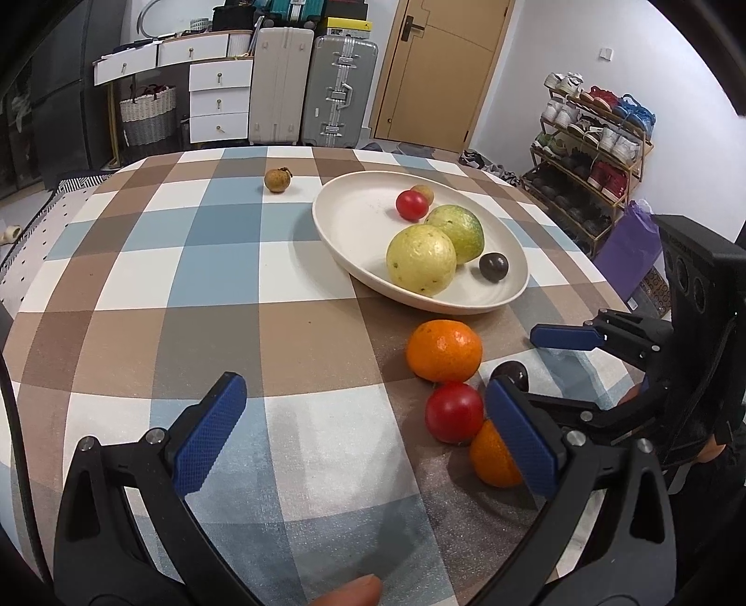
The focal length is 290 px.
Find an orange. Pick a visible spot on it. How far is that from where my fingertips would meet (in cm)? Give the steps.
Where the fingertips would meet: pixel (364, 367), depth ≈ 13.1 cm
Orange: pixel (444, 350), depth ≈ 13.5 cm
Ahead = object depth − fingertip depth = 13.5 − 13.1 = 0.4 cm
Right of the fingertips ≈ 3.9 cm
Down from the fingertips ≈ -0.6 cm
Straight-line distance = √(ahead² + right² + down²) = √(0.4² + 3.9² + (-0.6)²) = 4.0 cm
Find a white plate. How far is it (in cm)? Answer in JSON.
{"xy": [355, 217], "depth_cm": 26.1}
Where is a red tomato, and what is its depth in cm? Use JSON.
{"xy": [454, 409], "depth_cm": 12.0}
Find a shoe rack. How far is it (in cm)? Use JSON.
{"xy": [545, 158], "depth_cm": 127.7}
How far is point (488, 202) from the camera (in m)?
0.380
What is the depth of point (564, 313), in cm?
23.7
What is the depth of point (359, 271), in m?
0.175
